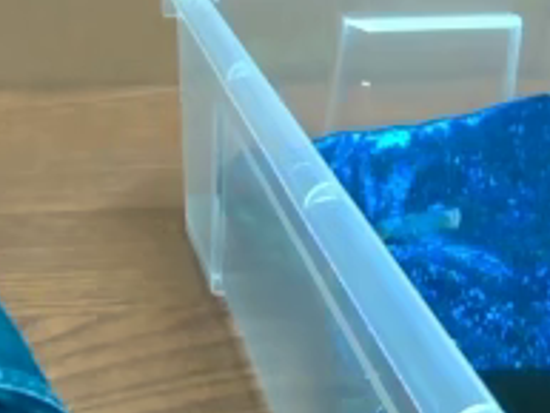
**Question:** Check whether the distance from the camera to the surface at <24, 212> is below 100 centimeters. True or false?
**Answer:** True

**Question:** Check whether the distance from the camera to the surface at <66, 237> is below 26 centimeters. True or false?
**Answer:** False

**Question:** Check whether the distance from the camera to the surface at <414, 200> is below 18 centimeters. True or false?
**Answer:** False

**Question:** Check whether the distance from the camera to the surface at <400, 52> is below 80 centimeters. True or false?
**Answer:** True

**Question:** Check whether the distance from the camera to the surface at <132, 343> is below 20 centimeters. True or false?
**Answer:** False

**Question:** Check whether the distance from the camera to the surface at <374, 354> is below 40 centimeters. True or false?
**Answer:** True

